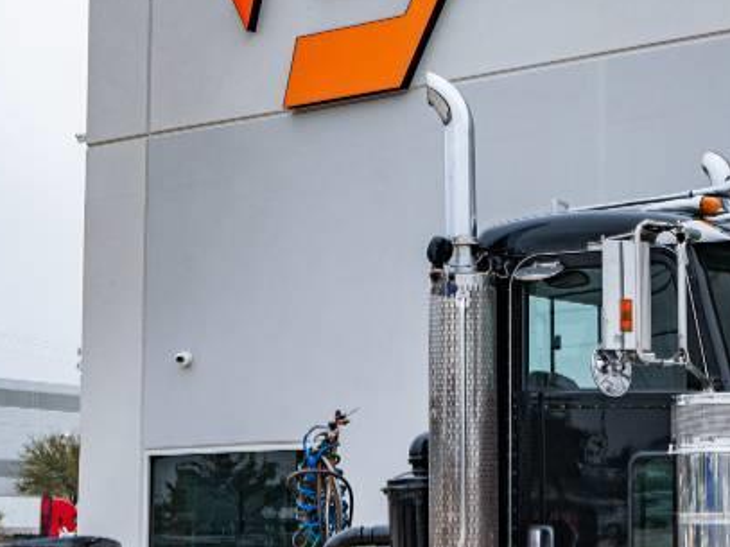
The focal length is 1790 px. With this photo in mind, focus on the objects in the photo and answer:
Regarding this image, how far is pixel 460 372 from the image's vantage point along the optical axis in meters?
7.62

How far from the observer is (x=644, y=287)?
261 inches

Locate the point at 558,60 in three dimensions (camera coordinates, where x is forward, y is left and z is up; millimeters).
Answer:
(15495, -1667, 1833)

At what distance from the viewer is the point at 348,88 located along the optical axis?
55.3ft

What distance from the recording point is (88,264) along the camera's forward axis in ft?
62.6

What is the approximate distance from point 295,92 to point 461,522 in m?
10.2

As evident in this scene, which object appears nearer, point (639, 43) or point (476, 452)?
point (476, 452)

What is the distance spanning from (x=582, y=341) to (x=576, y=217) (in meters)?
0.53

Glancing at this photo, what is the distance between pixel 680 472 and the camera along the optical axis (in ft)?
22.6

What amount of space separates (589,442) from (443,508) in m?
0.72

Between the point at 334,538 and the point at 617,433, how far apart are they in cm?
207

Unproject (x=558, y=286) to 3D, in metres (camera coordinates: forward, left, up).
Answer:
(7.59, -0.82, -0.05)

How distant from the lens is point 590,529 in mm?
7316

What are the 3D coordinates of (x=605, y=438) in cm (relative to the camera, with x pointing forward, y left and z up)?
(731, -99, -68)

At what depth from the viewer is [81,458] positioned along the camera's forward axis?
19102 mm

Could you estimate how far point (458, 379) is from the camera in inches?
300

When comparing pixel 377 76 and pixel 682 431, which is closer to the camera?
pixel 682 431

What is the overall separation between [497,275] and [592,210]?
0.50 meters

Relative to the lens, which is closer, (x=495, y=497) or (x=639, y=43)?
(x=495, y=497)

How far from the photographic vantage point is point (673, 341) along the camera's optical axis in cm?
704

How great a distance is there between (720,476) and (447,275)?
5.25 ft
